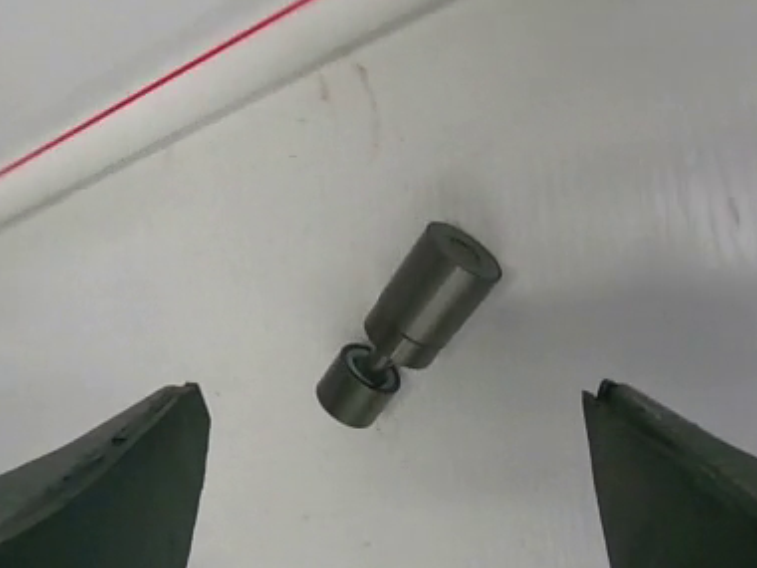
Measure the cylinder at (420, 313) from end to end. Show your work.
True size ≈ 4.6 cm
Edges: (388, 360), (473, 239)
Apparent size = √((473 - 388)² + (360 - 239)²) = 148 px
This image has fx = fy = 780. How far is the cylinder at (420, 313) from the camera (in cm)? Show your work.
Depth = focal length × true size / apparent size = 780 × 4.6 / 148 = 24.2 cm
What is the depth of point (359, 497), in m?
0.28
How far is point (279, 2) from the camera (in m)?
0.27
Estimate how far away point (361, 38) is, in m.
0.26
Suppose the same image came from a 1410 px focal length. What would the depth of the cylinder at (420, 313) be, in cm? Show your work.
Depth = focal length × true size / apparent size = 1410 × 4.6 / 148 = 43.8 cm
